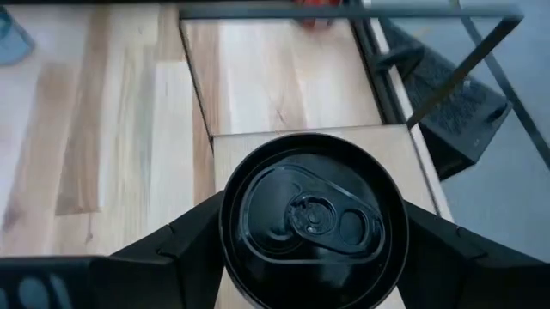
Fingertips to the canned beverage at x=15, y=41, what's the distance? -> About 0.400 metres
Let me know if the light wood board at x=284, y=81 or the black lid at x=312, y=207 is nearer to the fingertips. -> The black lid
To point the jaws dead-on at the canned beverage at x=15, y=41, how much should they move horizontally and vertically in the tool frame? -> 0.310 metres to the left; 0.067 metres up
